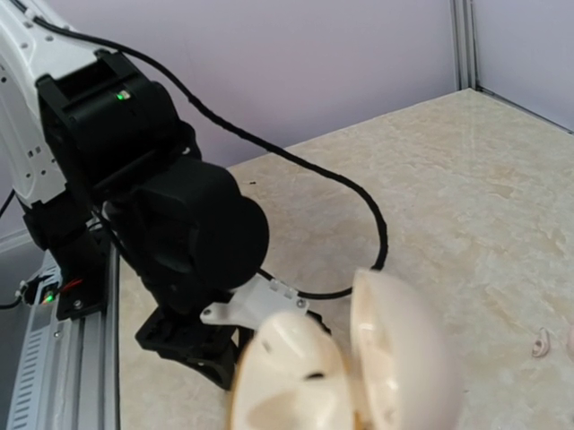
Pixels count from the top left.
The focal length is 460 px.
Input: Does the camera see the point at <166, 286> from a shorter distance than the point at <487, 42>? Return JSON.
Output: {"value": true}
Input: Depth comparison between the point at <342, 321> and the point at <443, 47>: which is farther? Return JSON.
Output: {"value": "point at <443, 47>"}
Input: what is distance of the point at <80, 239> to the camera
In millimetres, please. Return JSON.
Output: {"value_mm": 585}
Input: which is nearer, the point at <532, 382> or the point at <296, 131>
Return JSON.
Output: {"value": "point at <532, 382>"}
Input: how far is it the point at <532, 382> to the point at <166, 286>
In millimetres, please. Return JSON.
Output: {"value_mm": 305}
